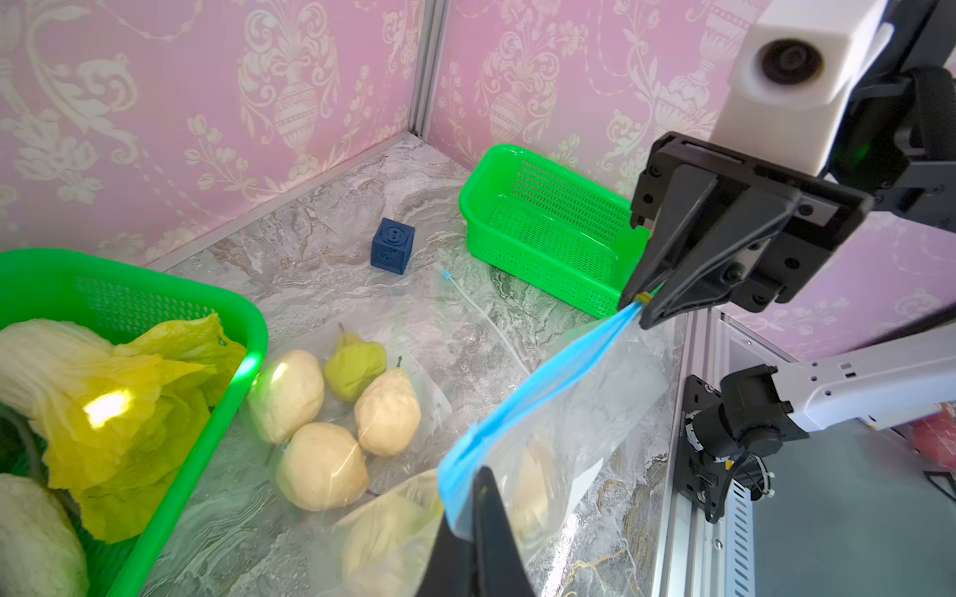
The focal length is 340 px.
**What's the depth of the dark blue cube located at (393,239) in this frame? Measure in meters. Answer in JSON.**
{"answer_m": 0.51}

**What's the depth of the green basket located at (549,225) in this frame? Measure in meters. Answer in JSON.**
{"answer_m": 0.72}

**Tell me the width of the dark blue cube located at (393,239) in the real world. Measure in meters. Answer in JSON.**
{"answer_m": 0.06}

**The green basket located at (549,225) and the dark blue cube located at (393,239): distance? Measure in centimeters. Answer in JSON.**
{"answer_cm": 36}

